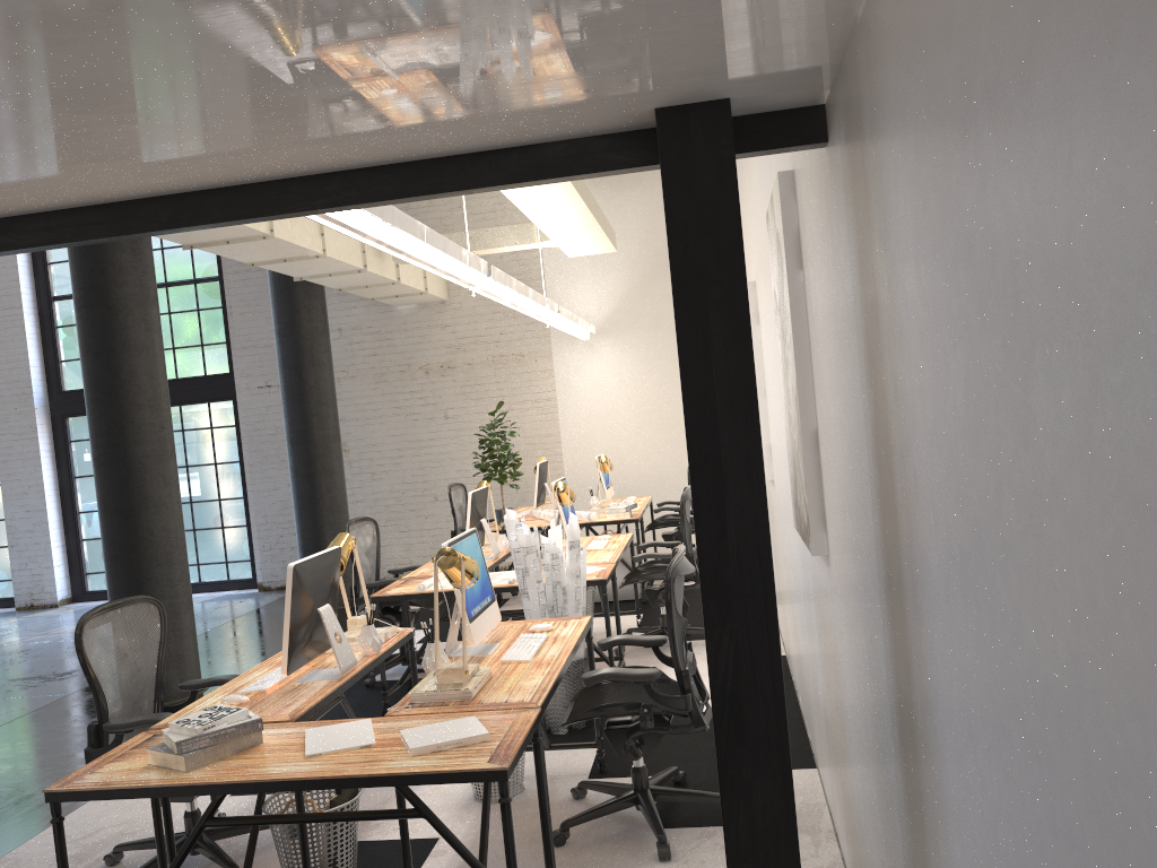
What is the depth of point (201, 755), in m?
3.07
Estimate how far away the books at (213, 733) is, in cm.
308.8
